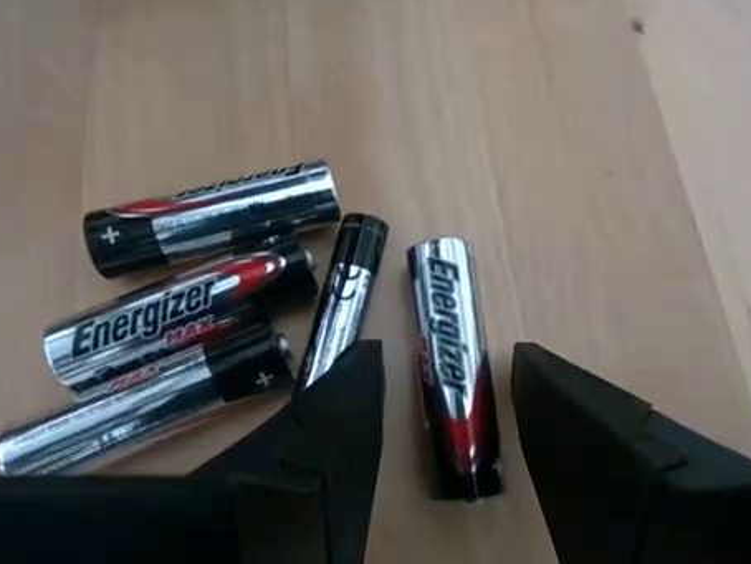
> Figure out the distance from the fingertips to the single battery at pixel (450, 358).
0.3 in from the fingertips.
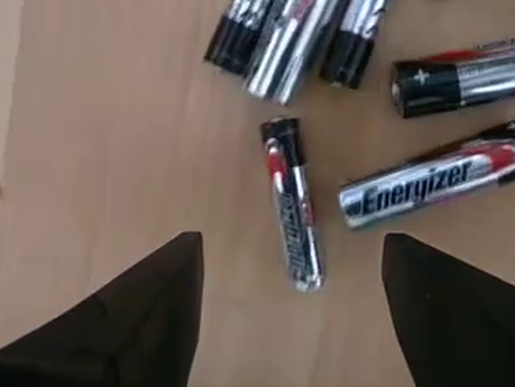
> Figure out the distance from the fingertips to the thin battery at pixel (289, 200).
0.8 in from the fingertips.
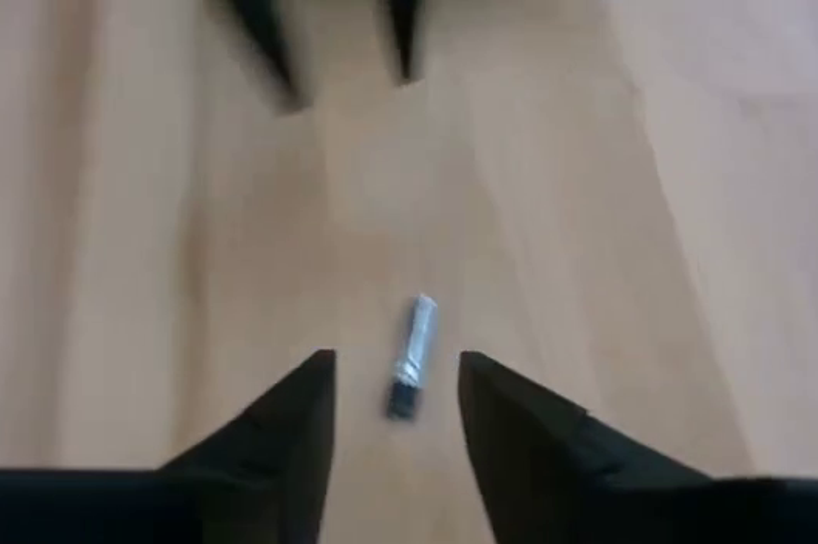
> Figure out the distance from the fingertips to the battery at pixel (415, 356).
2.9 in from the fingertips.
